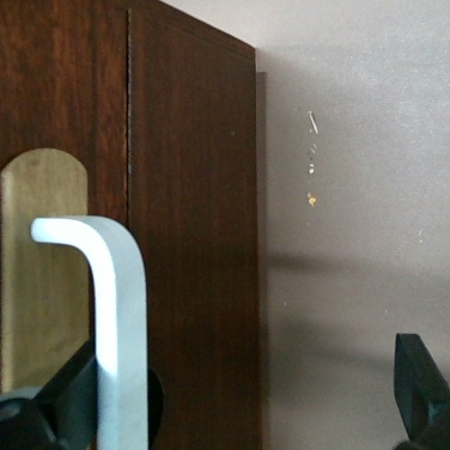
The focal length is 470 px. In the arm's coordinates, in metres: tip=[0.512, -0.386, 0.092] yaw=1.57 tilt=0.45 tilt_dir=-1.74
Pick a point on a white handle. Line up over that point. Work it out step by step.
White handle: pixel (102, 239)
Going straight down, the gripper lands at: (352, 275)
Offset right in the image ≈ -0.022 m
Offset up in the image ≈ 0.044 m
Image right, in the arm's axes = (cos(yaw), sin(yaw)) = (cos(1.57), sin(1.57)) = (0.001, 1.000)
Image up, in the arm's axes = (-sin(yaw), cos(yaw)) = (-1.000, 0.001)
Move = offset right × image right + offset up × image up = -0.022 × (0.001, 1.000) + 0.044 × (-1.000, 0.001) = (-0.044, -0.022) m
Goal = tip + move = (0.512, -0.386) + (-0.044, -0.022) = (0.468, -0.408) m
Length of the move = √((-0.044)² + (-0.022)²) = 0.049 m
Lined up to begin with (within 0.02 m)? 0.049 ≥ 0.02, so no
